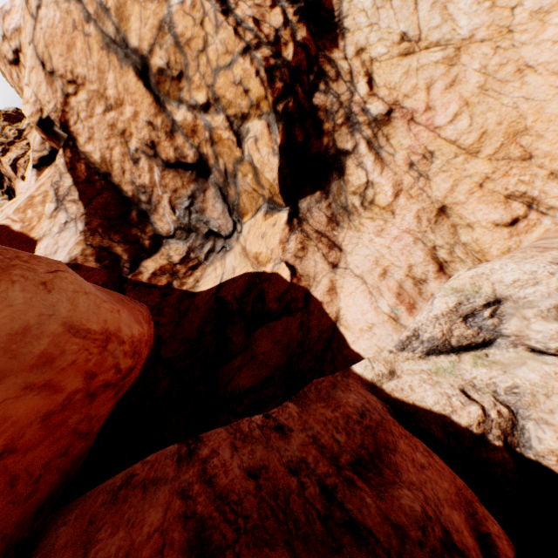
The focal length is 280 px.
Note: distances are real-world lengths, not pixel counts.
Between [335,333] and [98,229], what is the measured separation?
12040mm

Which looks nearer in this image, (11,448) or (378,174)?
(11,448)

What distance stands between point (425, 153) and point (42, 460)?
1349cm

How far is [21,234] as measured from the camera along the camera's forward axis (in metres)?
15.9

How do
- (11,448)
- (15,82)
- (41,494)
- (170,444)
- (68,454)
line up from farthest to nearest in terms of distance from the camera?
(15,82) > (170,444) > (68,454) > (41,494) > (11,448)

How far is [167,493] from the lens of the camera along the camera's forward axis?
4348 mm

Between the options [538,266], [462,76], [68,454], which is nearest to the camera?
[68,454]

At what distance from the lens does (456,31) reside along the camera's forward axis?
10.9 meters

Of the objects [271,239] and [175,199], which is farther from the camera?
[175,199]

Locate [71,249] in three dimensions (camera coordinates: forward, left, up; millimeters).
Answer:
(12164, 9066, 1273)

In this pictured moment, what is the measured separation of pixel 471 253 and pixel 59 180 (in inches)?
712

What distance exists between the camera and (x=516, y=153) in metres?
9.51

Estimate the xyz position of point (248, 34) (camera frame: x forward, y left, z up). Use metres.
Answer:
(10.12, 1.12, 8.88)

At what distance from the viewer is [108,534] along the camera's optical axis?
13.1 feet

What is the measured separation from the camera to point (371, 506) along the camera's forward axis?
3.64m

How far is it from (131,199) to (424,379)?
1529 centimetres

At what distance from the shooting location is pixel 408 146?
10.7 metres

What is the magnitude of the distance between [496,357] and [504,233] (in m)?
4.84

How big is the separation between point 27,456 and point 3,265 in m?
2.97

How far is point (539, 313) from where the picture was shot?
5902 mm

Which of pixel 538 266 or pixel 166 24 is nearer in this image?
pixel 538 266

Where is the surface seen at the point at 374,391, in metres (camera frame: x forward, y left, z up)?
(6.50, -2.22, -2.63)

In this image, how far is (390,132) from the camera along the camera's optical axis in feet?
35.4
